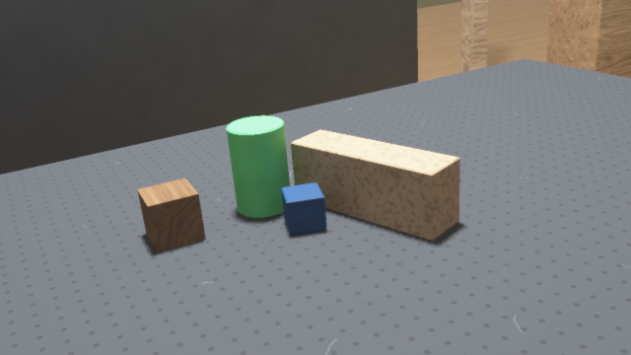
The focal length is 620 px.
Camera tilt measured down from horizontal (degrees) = 22°
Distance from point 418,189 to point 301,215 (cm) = 7.8 centimetres
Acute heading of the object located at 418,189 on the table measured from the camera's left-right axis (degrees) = 42°
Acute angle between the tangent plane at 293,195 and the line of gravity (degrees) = 89°
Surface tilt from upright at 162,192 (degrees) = 90°
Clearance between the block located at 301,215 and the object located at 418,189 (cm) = 0.9 centimetres
